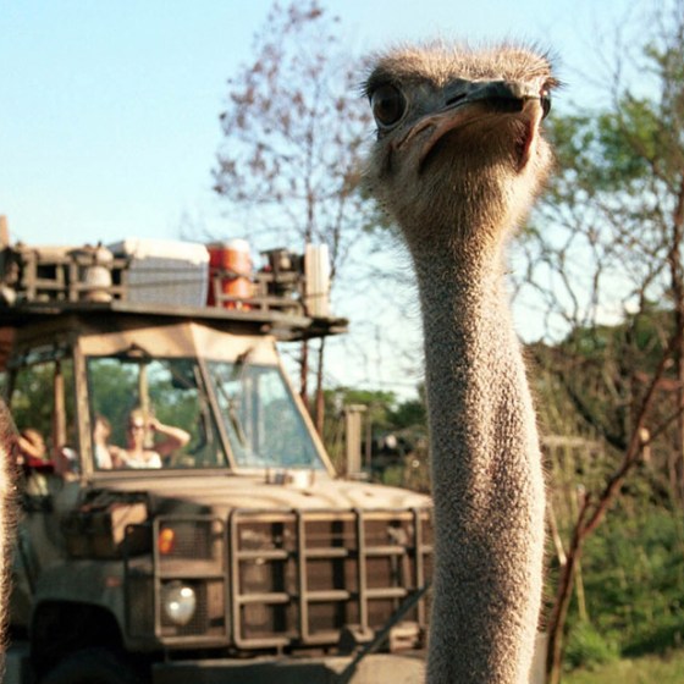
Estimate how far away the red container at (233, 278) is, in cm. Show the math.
Opposite edges: (229, 240), (231, 309)
Real size ≈ 37.9 cm
Size in the image = √((231 - 229)² + (309 - 240)²) = 69 px
Focal length ≈ 1500 px
Depth = focal length × real size / size in the image = 1500 × 37.9 / 69 = 823.9 cm
